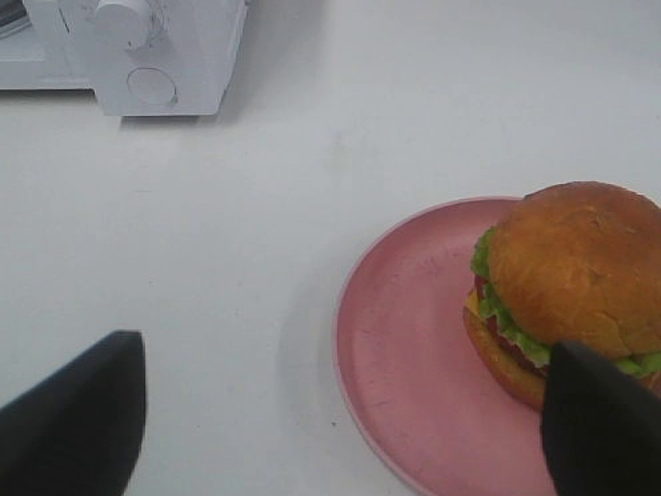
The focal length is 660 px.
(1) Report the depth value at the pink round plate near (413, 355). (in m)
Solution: I'd say 0.385 m.
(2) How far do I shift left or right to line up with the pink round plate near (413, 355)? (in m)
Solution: I'd say 0.040 m right.
